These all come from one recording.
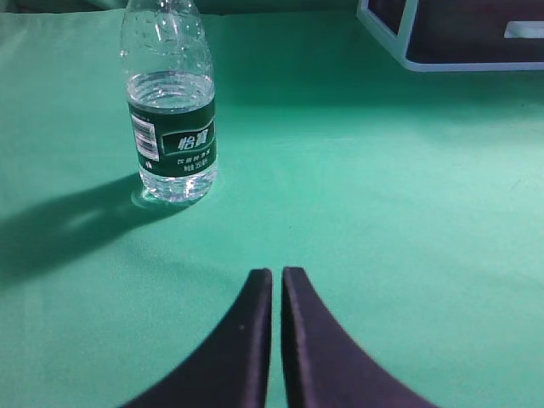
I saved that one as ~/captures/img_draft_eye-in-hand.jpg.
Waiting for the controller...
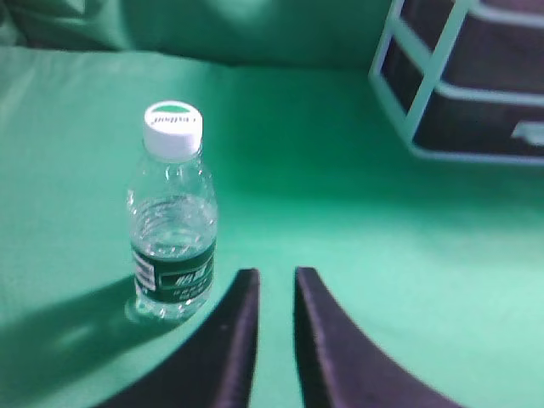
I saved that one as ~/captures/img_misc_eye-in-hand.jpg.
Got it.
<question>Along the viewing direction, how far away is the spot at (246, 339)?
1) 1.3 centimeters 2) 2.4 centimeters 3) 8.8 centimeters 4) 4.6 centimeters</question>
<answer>3</answer>
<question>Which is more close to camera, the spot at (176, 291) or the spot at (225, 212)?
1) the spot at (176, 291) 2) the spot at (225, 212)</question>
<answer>1</answer>
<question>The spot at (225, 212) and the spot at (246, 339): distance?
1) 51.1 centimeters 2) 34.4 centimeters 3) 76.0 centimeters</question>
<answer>2</answer>
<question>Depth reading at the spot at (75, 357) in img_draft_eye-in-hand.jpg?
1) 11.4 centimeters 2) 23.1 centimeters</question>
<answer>2</answer>
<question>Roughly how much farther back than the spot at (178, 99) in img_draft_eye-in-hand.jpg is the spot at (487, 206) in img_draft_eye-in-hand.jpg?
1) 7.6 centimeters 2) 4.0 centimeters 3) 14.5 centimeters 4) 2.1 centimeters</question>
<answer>1</answer>
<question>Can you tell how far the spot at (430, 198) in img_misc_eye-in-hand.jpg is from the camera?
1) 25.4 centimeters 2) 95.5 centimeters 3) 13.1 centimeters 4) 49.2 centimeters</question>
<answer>4</answer>
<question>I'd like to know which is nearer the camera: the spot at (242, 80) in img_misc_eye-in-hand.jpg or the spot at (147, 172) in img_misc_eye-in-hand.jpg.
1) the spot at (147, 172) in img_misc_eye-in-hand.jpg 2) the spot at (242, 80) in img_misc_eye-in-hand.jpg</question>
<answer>1</answer>
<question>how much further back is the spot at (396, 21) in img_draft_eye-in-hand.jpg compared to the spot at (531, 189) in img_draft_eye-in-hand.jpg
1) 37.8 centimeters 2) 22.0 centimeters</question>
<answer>2</answer>
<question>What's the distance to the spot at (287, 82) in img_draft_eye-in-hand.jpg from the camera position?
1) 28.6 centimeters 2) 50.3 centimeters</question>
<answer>2</answer>
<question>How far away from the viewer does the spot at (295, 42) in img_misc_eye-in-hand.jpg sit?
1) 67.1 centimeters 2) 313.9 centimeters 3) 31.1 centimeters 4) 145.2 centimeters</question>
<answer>1</answer>
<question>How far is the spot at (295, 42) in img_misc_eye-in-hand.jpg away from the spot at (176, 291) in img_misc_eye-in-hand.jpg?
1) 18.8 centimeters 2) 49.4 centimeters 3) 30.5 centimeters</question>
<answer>2</answer>
